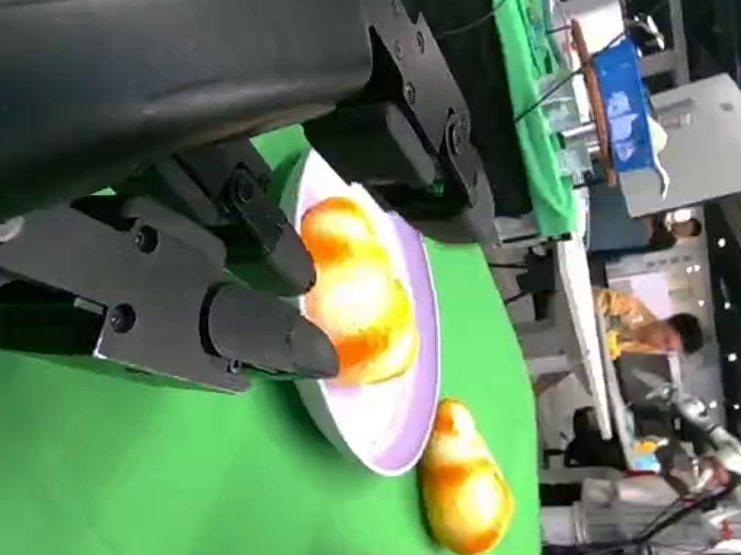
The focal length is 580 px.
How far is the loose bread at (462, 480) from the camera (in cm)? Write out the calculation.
Actual size ≈ 10.3 cm
Edges: (445, 400), (479, 553)
Size in the image = sqrt((479 - 445)^2 + (553 - 400)^2) = 157 px
Distance from the camera = focal length * actual size / size in the image = 580 * 10.3 / 157 = 38.1 cm
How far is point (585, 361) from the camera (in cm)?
131.2
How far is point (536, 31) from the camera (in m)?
1.088
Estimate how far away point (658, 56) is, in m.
5.871
